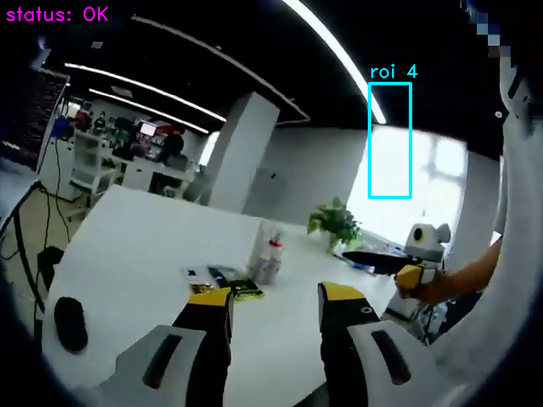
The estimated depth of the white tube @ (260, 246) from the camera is 0.49m.
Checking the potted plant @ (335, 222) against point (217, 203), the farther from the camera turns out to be point (217, 203).
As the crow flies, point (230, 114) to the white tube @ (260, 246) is 3.33m.
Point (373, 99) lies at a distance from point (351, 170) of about 1.20m.
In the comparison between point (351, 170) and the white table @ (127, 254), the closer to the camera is the white table @ (127, 254).
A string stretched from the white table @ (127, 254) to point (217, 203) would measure 2.77m.
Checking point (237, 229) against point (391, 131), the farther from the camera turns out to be point (391, 131).
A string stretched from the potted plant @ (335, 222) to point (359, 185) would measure 1.58m.
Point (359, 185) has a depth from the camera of 2.43m.
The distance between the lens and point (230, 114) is 3.12m.
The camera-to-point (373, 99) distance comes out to 1.63m.
